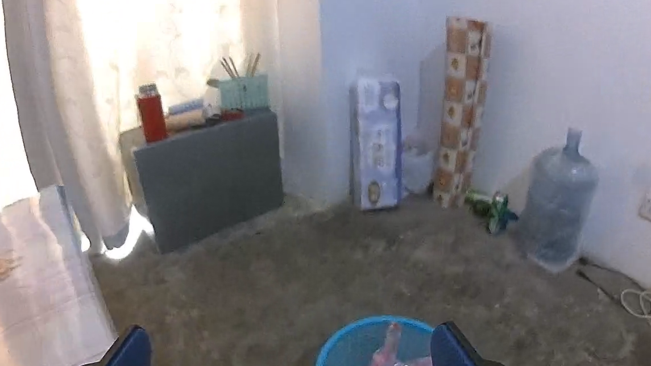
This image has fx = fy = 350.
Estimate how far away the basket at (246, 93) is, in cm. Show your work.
Real span ≈ 16.5 cm
Opposite edges: (220, 97), (268, 90)
Span in the image = √((268 - 220)² + (97 - 90)²) = 49 px
Depth = focal length × real span / span in the image = 350 × 16.5 / 49 = 117.9 cm
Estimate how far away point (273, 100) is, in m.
1.313
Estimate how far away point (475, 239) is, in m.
1.073
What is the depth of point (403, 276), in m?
0.937
